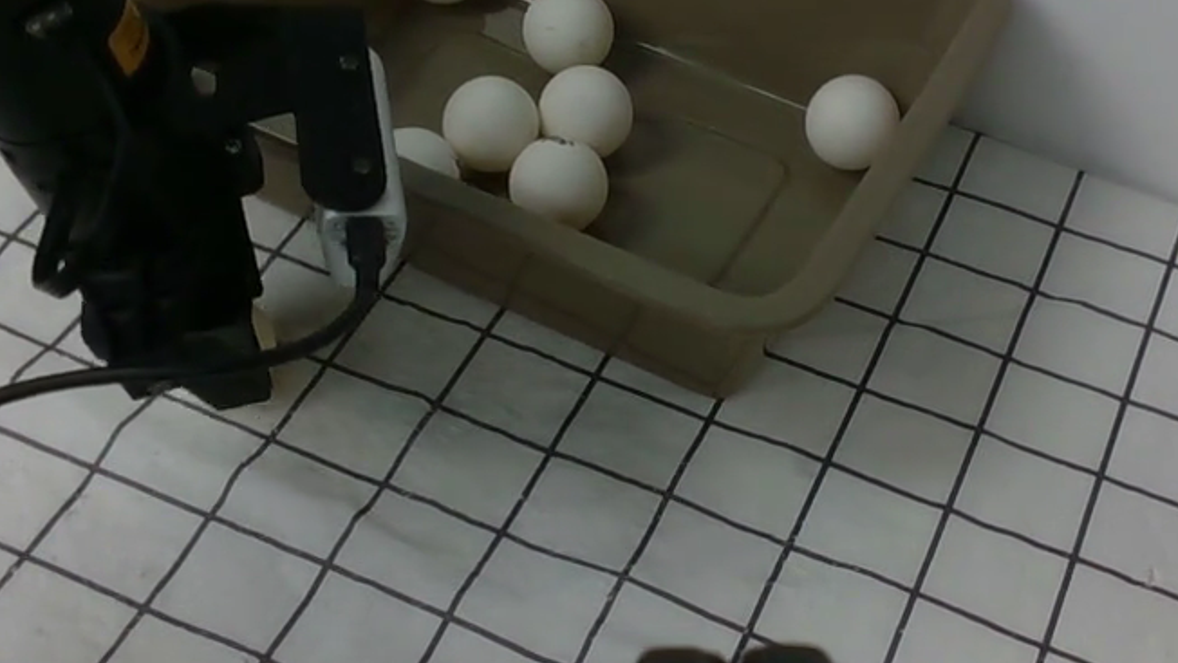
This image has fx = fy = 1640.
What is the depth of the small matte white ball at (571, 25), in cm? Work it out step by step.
Physical size ≈ 4.0 cm
Edge pixels: (523, 35), (611, 18)
Size in pixels = √((611 - 523)² + (35 - 18)²) = 90 px
Depth = focal length × physical size / size in pixels = 1640 × 4.0 / 90 = 72.9 cm
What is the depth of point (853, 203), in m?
0.58
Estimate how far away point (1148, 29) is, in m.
0.66
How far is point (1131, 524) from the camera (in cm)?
60.4
